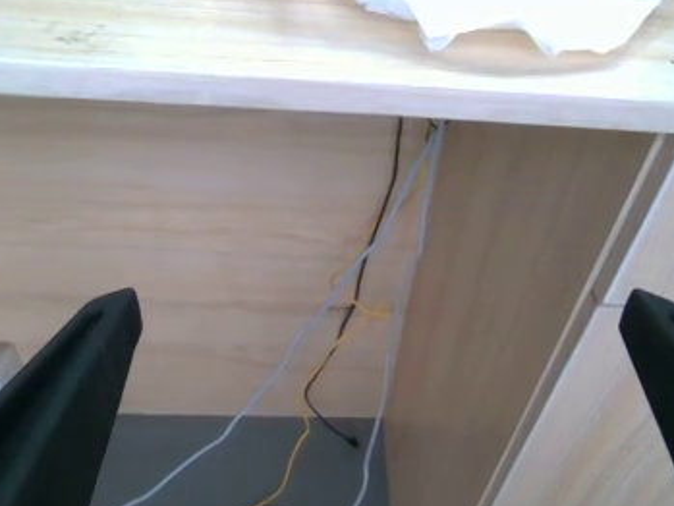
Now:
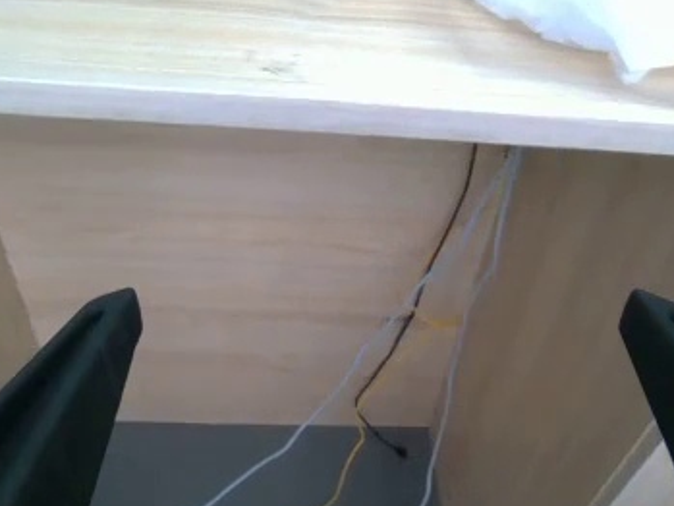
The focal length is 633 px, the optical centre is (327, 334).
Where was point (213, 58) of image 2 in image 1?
[18, 31]
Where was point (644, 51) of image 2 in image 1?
[436, 19]
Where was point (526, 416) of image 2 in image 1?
[446, 401]
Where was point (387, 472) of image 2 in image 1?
[335, 461]
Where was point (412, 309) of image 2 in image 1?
[353, 298]
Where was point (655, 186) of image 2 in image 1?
[532, 164]
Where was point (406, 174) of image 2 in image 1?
[331, 162]
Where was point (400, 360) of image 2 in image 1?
[345, 350]
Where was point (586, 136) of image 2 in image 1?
[390, 103]
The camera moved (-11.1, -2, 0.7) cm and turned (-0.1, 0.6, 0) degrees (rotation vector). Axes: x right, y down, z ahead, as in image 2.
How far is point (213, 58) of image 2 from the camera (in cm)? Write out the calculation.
Same point in image 1: (18, 31)
Lens distortion: small
Corrected for the turn = (18, 31) rotated by (0.1, -0.6, 0) degrees = (9, 28)
Shift in x = 9 - 213 = -204 px
Pixels from centre = 9 - 327 = -318 px
Depth = (focal length * move right - pixels from centre * move ahead) / shift = (633 * (-11.1) - (-318) * 0.7) / (-204) = (-7026.3 - (-222.6)) / (-204) = -6803.7 / (-204) = 33.4 cm
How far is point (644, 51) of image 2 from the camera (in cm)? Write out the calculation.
Same point in image 1: (436, 19)
Lens distortion: small
Corrected for the turn = (436, 19) rotated by (0.1, -0.6, 0) degrees = (429, 18)
Shift in x = 429 - 644 = -215 px
Pixels from centre = 429 - 327 = 102 px
Depth = (focal length * move right - pixels from centre * move ahead) / shift = (633 * (-11.1) - 102 * 0.7) / (-215) = (-7026.3 - 71.4) / (-215) = -7097.7 / (-215) = 33.0 cm
